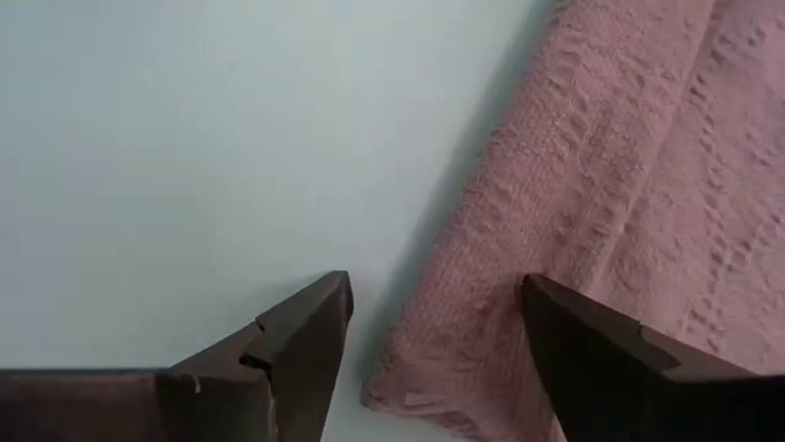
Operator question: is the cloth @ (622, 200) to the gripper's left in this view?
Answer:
Nope.
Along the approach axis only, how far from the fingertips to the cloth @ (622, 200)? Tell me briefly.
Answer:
Measured along the approach axis, the fingertips are short of the cloth @ (622, 200) by 0.019 metres.
